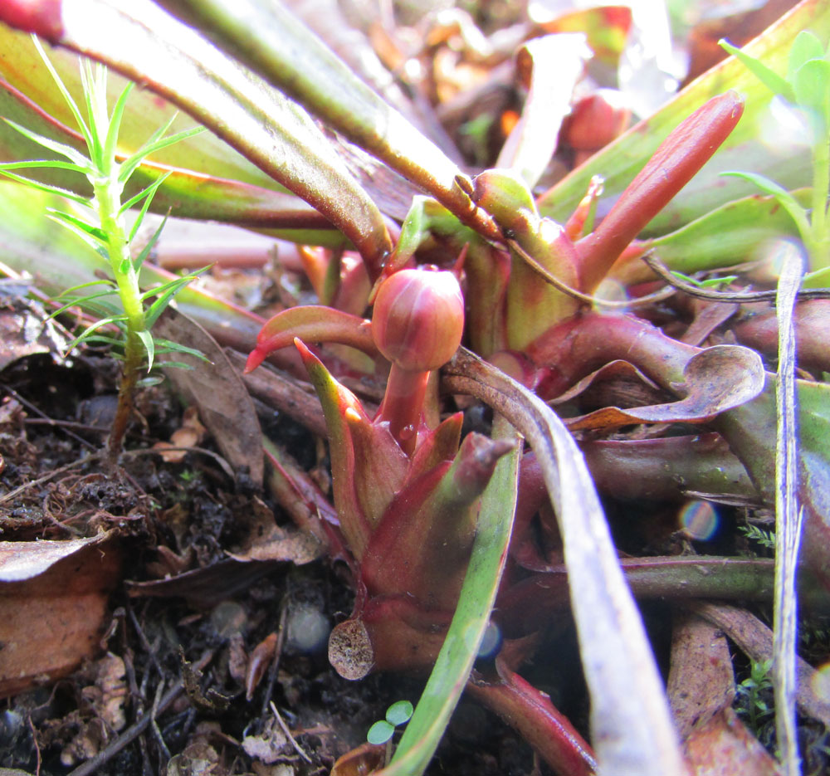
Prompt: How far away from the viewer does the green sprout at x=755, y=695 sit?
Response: Its depth is about 0.082 meters.

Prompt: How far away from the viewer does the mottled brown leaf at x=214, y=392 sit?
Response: Its depth is about 0.114 meters.

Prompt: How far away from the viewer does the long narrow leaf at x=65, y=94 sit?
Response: Its depth is about 0.084 meters.

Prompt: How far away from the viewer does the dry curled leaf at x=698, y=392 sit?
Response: Its depth is about 0.089 meters.

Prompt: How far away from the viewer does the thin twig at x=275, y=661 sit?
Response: Its depth is about 0.100 meters.

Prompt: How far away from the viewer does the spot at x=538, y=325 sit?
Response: Its depth is about 0.105 meters.

